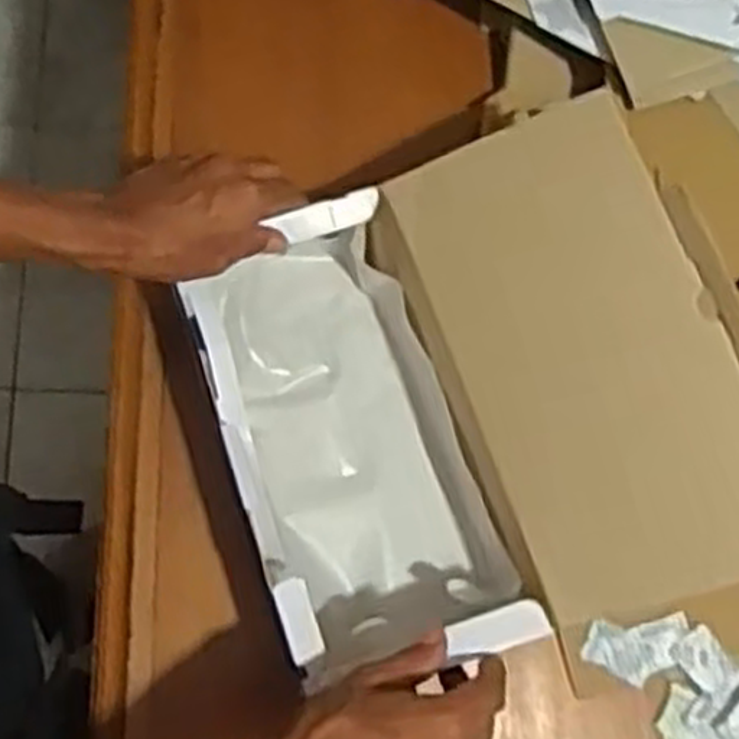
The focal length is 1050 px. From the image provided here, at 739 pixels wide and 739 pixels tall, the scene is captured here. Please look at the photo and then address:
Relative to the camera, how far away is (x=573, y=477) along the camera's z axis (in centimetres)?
66.6

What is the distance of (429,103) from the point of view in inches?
31.48

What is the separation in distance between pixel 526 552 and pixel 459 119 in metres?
0.32

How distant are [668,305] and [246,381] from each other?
10.75 inches

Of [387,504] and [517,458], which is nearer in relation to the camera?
[517,458]

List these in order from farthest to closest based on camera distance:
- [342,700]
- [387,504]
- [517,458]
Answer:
[387,504], [517,458], [342,700]

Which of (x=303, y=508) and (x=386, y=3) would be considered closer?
(x=303, y=508)

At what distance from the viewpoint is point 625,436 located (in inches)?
25.90

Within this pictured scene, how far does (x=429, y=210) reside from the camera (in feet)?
2.23

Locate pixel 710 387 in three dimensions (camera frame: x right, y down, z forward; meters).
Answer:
(0.183, 0.004, 0.641)

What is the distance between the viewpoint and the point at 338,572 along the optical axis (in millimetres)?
722

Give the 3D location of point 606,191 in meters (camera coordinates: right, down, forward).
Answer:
(0.136, -0.108, 0.649)

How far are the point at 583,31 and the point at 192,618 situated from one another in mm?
481

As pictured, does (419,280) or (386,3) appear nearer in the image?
(419,280)

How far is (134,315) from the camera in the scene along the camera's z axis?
73.9 centimetres

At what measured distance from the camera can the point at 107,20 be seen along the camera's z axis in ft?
5.28

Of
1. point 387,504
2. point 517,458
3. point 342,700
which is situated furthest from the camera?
point 387,504

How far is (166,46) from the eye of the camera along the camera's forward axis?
30.43 inches

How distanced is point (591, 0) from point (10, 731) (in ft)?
1.86

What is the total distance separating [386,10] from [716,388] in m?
0.38

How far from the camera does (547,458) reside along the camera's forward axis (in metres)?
0.67

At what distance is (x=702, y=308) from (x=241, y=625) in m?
0.34

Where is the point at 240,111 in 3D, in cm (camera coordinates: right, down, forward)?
(-9.8, -19.8, 79.0)
